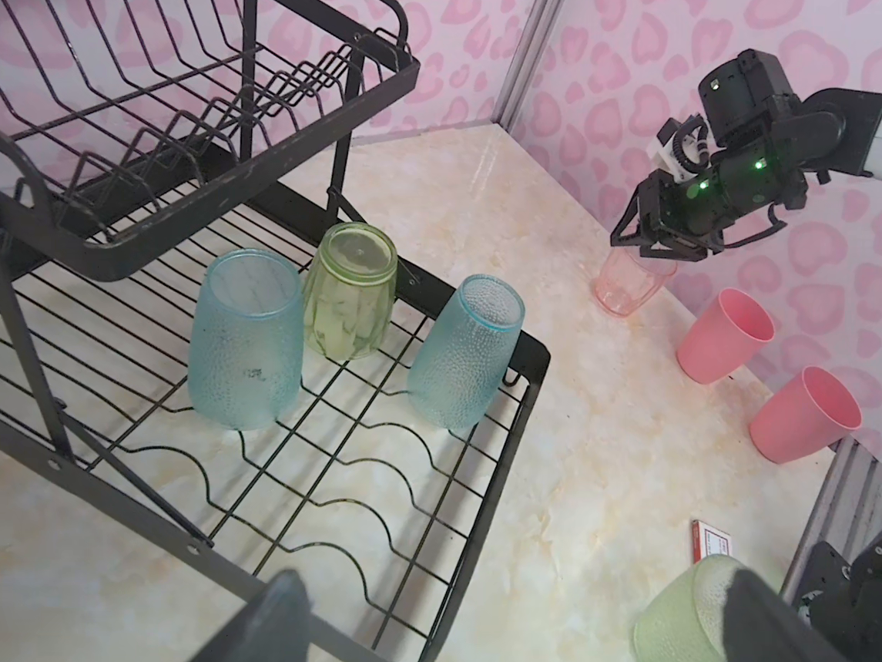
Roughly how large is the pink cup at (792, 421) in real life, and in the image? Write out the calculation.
True span: about 12.1 cm
Edges: (756, 445), (846, 388)
Span in the image = sqrt((846 - 756)^2 + (445 - 388)^2) = 107 px
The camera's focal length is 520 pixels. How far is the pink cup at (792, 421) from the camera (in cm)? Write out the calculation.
Depth = focal length * true span / span in the image = 520 * 12.1 / 107 = 58.8 cm
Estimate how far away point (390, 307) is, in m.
0.457
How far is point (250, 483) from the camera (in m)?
0.376
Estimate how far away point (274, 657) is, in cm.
8.1
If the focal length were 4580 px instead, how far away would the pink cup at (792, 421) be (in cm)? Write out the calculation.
Depth = focal length * true span / span in the image = 4580 * 12.1 / 107 = 517.9 cm
